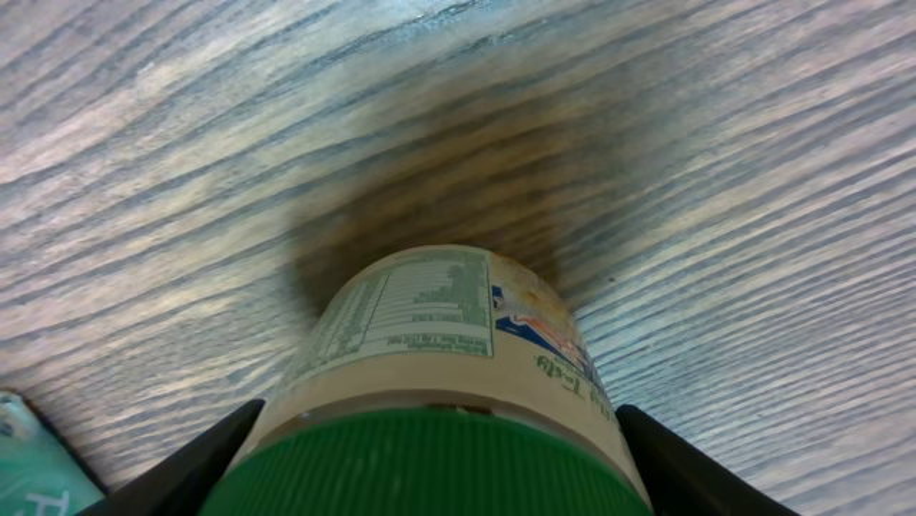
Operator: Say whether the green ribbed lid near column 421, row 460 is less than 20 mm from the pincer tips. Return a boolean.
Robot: False
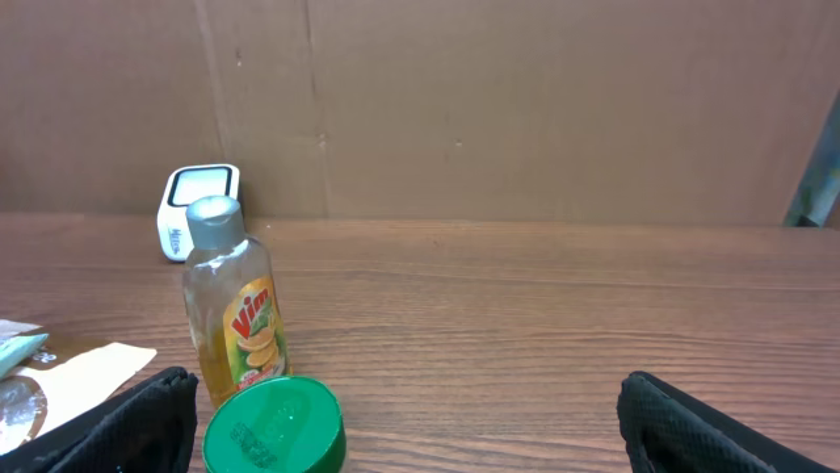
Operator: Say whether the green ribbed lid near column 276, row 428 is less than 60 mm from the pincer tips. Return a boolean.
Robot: False
